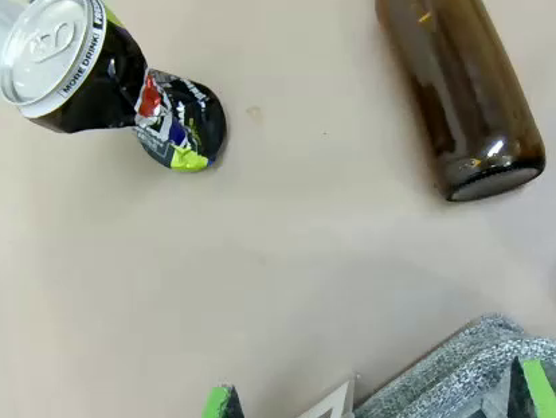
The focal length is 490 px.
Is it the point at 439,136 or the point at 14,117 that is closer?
the point at 439,136

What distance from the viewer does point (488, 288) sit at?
0.736ft

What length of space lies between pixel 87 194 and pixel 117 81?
143 millimetres

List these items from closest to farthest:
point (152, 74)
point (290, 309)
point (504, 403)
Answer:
point (504, 403) < point (152, 74) < point (290, 309)

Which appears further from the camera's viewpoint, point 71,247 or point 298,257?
point 71,247

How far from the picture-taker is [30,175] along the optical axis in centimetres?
33.1

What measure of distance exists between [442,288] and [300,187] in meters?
0.09

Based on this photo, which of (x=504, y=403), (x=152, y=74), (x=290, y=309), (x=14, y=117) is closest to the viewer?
(x=504, y=403)

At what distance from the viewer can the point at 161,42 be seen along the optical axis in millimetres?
313

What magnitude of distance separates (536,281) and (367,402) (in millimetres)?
104

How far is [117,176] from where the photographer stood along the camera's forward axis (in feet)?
1.00

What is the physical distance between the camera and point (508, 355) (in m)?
0.15

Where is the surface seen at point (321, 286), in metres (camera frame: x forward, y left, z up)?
(0.251, -0.023, -0.040)

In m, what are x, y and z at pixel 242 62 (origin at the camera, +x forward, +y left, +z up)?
(0.290, 0.022, 0.090)

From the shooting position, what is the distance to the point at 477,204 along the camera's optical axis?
234 mm

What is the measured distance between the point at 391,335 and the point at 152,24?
25.6 centimetres

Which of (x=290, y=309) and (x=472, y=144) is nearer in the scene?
(x=472, y=144)

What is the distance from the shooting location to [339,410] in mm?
197

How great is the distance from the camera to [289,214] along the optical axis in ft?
0.86

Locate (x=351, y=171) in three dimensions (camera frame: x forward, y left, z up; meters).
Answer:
(0.257, -0.039, 0.020)

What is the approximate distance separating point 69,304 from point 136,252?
0.212 feet

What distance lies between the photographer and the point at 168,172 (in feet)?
0.96

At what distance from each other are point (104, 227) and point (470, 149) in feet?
0.73
